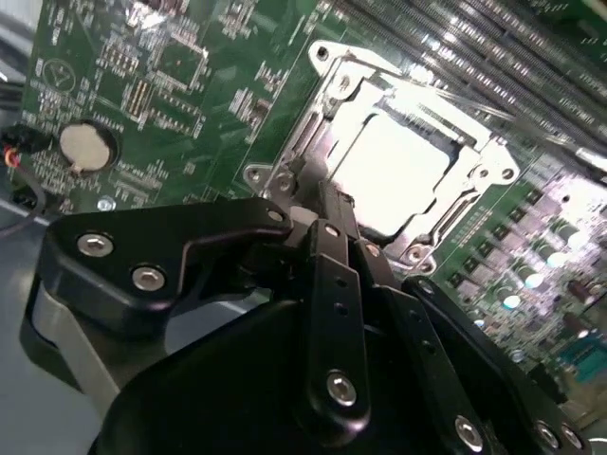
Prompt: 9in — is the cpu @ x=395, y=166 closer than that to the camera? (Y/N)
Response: Y

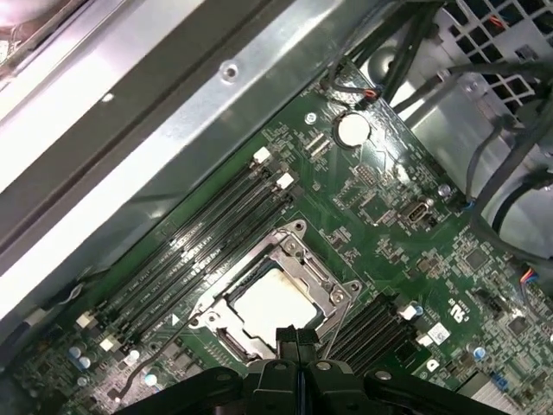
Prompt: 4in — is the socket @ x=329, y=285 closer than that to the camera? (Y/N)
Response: N

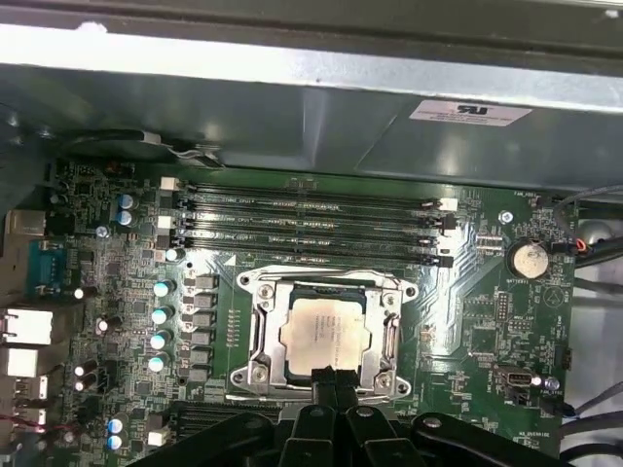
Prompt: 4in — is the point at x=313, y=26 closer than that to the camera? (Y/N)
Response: Y

